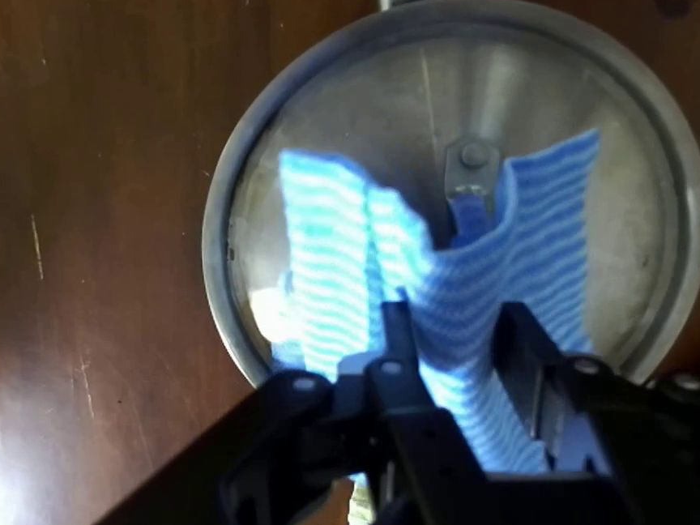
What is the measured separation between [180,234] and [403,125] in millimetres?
158

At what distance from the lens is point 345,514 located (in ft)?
1.269

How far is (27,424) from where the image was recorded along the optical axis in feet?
1.189

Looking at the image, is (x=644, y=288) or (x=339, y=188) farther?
(x=644, y=288)

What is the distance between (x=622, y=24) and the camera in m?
0.281

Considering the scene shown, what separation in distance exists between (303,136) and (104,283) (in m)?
0.173

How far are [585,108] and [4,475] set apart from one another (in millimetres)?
395

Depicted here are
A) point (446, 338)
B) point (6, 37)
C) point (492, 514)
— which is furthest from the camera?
point (6, 37)

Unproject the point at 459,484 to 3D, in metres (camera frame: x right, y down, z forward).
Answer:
(0.016, 0.032, 0.085)

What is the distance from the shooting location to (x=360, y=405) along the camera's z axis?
121 millimetres

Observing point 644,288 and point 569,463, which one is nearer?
point 569,463

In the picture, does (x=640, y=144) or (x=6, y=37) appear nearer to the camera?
(x=640, y=144)

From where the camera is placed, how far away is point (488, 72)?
0.203 m

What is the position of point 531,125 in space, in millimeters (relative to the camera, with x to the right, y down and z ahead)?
(63, -47, 207)

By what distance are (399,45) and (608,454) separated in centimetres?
15.3

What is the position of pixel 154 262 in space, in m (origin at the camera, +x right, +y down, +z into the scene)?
(-0.107, 0.000, 0.324)

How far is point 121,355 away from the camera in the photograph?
34.4 cm

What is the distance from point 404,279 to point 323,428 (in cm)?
5.8

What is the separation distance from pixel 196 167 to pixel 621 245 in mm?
202

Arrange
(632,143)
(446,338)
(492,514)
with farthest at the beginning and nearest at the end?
(632,143) → (446,338) → (492,514)

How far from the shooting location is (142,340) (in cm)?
34.1

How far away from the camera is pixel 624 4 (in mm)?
278

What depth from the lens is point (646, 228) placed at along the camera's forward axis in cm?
22.5
